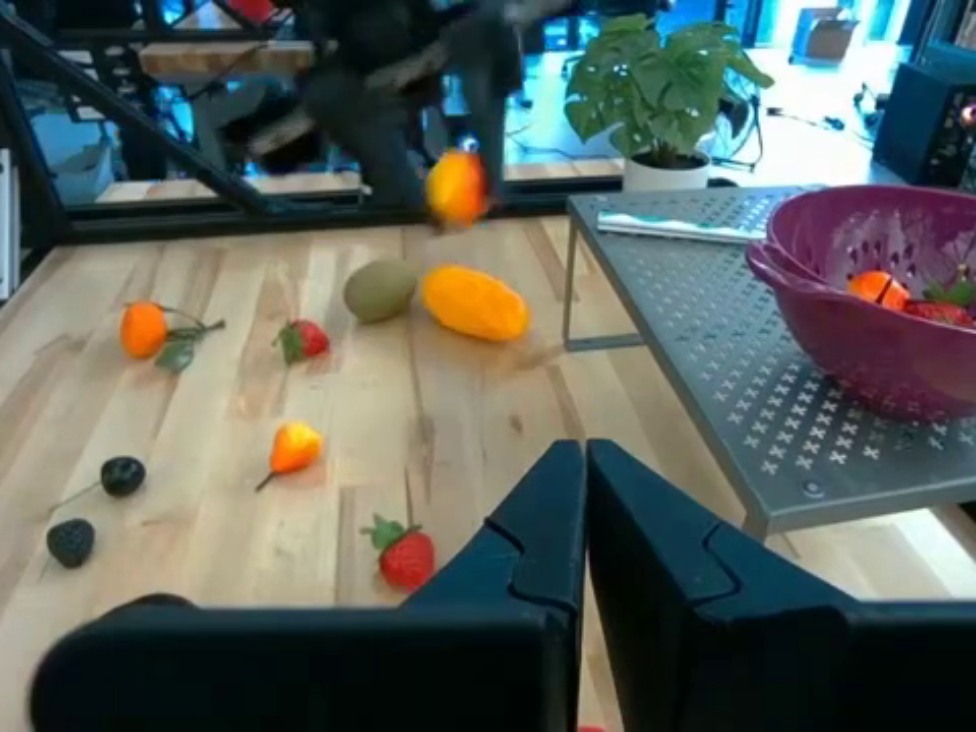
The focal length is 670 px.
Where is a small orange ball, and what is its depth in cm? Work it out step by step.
Location: (145, 318)
Edges: (143, 301), (143, 356)
Size in the image = 356 - 301 = 55 px
Actual size ≈ 4.5 cm
Distance = focal length · actual size / size in the image = 670 · 4.5 / 55 = 54.8 cm
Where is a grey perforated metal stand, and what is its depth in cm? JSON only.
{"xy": [828, 464], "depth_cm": 27.4}
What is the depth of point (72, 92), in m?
0.627
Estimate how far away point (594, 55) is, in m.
0.681
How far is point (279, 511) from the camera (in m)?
0.422
